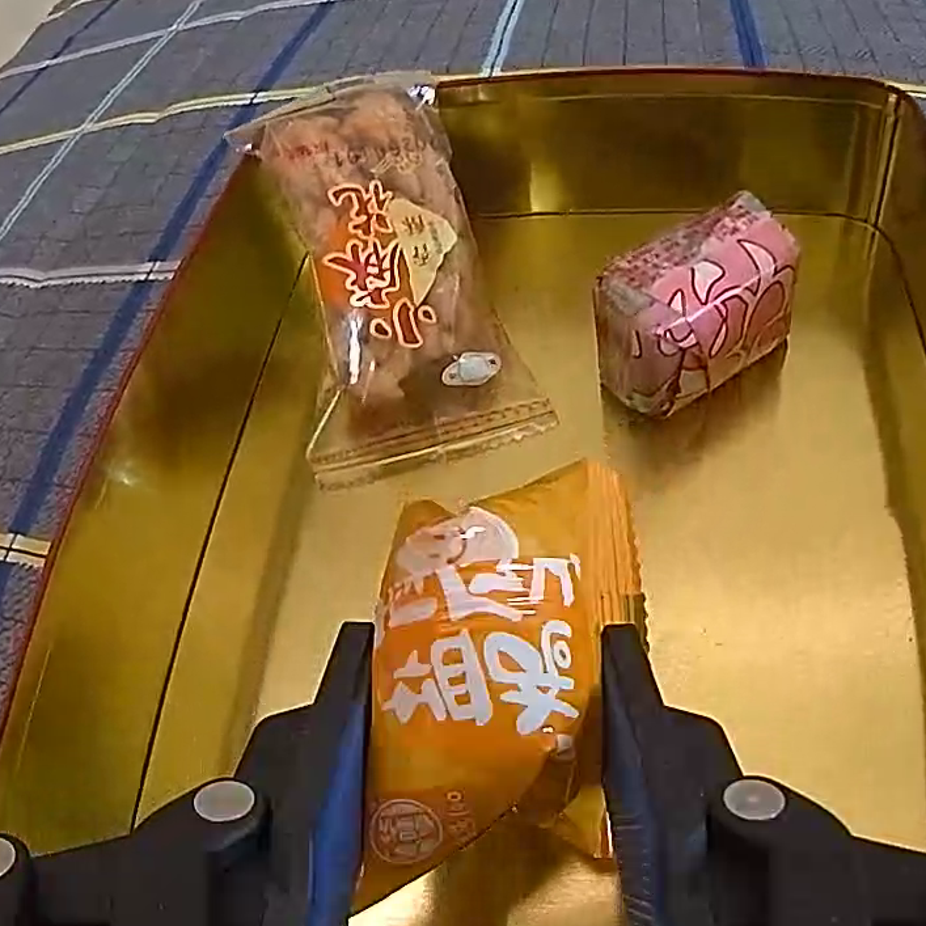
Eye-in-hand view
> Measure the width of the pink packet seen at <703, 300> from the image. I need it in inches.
1.4 inches
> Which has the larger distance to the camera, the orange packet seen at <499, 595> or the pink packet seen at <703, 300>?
The pink packet
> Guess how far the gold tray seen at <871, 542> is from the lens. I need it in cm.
16.3 centimeters
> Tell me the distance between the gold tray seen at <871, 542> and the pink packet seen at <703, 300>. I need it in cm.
6.5 centimeters
